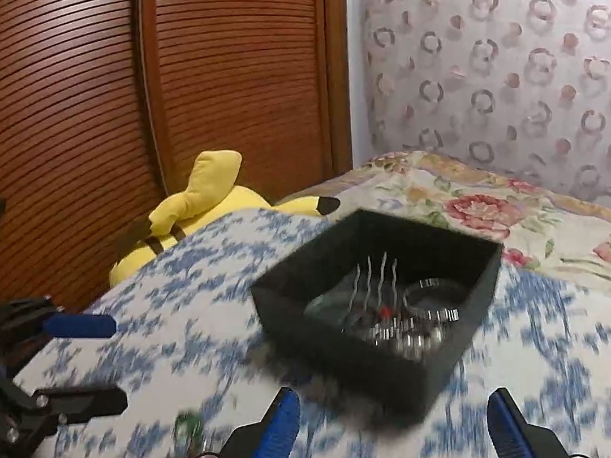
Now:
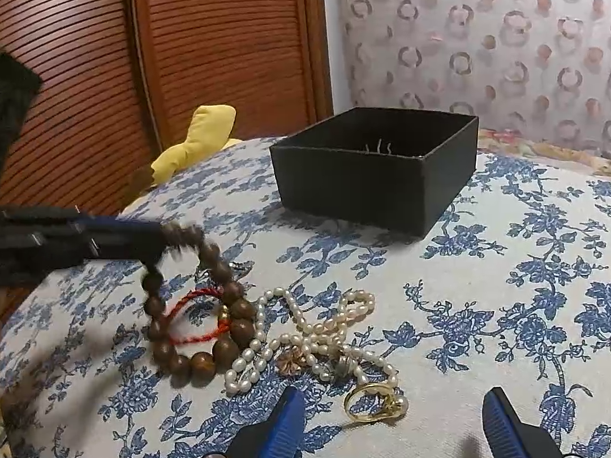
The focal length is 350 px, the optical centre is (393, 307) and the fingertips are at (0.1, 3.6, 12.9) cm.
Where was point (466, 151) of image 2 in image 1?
[485, 296]
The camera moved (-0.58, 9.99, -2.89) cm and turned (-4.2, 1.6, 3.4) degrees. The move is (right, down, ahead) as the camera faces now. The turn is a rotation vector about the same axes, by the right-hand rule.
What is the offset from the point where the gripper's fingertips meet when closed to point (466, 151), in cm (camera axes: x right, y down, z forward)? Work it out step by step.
In image 1: (485, 296)
Lens distortion: too large to triangulate
Depth ≈ 25.8 cm
Right of the camera ≈ 5.9 cm
Down from the camera ≈ -12.6 cm
From the fingertips = (right, down, depth) - fingertips = (5.9, -12.6, 25.8) - (0.1, 3.6, 12.9) = (5.8, -16.2, 12.9) cm
Between the fingers? no
